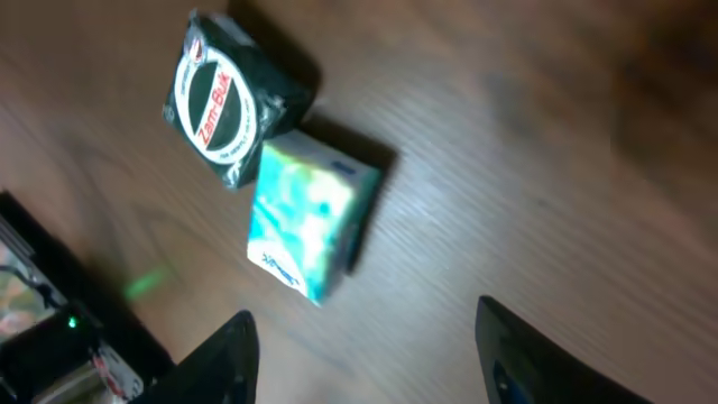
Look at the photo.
1. The teal packet at pixel <315, 191> — how wide is it in reality? Tell me briefly.
2.1 inches, roughly.
